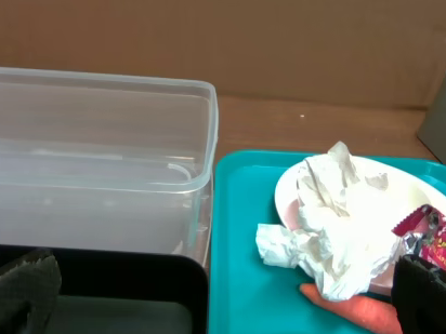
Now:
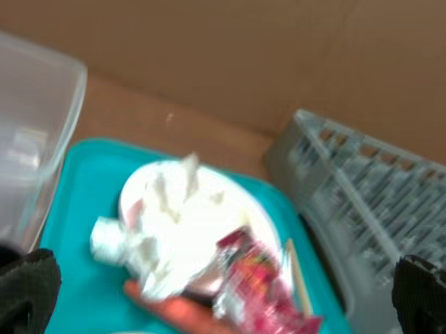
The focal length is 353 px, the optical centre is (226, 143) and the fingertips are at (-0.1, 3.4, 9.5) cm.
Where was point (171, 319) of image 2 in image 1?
[363, 319]
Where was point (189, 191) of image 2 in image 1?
[346, 181]
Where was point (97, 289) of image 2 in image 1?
[274, 295]
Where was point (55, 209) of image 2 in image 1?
[216, 225]
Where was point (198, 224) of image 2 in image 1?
[368, 214]
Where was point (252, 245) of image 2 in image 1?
[440, 226]
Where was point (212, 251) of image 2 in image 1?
[392, 240]
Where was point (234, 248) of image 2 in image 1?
[417, 233]
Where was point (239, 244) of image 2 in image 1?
[423, 228]
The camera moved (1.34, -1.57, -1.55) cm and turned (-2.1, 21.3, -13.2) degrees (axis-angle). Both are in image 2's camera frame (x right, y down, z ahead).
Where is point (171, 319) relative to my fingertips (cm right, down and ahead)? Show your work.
Same point in image 1: (363, 319)
Lens distortion: small, but the parallax is too slight for a reliable depth
Depth by eye ≈ 28.2 cm
Right of the camera ≈ -4.5 cm
Down from the camera ≈ 14.2 cm
From the fingertips = (right, down, depth) - fingertips = (-4.5, 14.2, 28.2) - (-0.1, 3.4, 9.5) = (-4.4, 10.8, 18.7) cm
Between the fingers? no
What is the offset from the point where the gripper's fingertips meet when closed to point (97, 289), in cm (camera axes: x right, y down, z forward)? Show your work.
Same point in image 1: (274, 295)
Lens distortion: small
With the camera's turn undone = (274, 295) rotated by (2.1, -21.3, 13.2) degrees = (106, 277)
Parallax in y = 277 - 289 = -12 px
Pixels from centre = 277 - 143 = 134 px
Depth = (focal length * move down - pixels from centre * move ahead) / parallax = (353 * (-1.57) - 134 * (-1.55)) / (-12) = (-554.21 - (-207.7)) / (-12) = -346.51 / (-12) = 28.9 cm
Right of the camera = (x - centre x) * depth / focal length = (97 - 226) * 28.9 / 353 = -10.6 cm
Down from the camera = (y - centre y) * depth / focal length = (289 - 143) * 28.9 / 353 = 12.0 cm
From the fingertips = (right, down, depth) - fingertips = (-10.6, 12.0, 28.9) - (-0.1, 3.4, 9.5) = (-10.5, 8.6, 19.4) cm
Between the fingers? no
